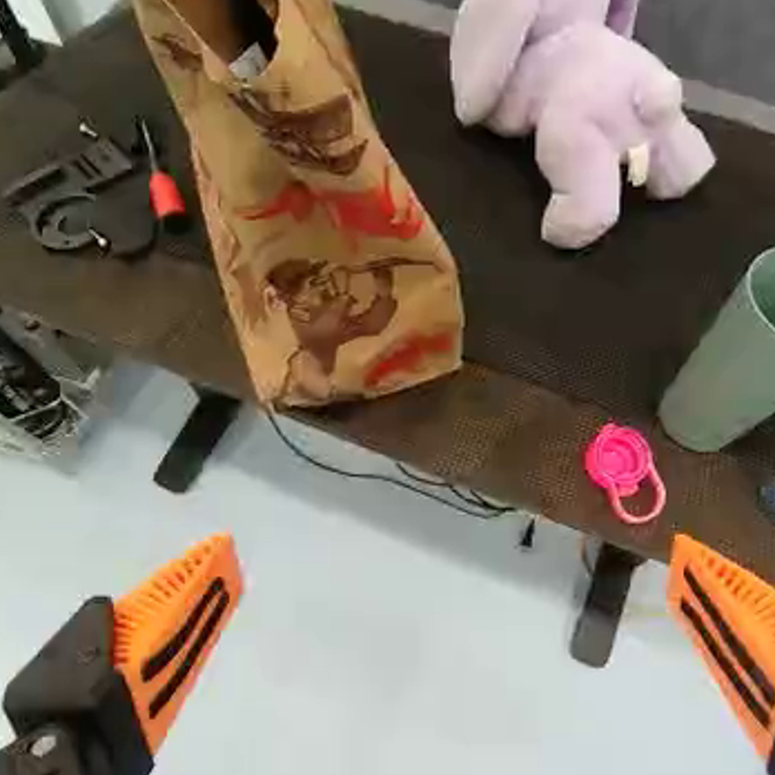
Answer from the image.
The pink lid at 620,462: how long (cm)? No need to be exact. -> I'd say 9 centimeters.
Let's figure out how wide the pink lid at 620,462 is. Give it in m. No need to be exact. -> Around 0.05 meters across.
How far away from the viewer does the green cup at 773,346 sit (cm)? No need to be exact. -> The camera is 35 centimeters from the green cup at 773,346.
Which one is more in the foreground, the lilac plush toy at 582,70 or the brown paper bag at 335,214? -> The nearer one is the brown paper bag.
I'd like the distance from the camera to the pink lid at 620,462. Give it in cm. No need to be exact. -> Estimated at 46 centimeters.
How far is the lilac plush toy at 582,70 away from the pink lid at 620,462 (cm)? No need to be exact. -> approx 39 centimeters
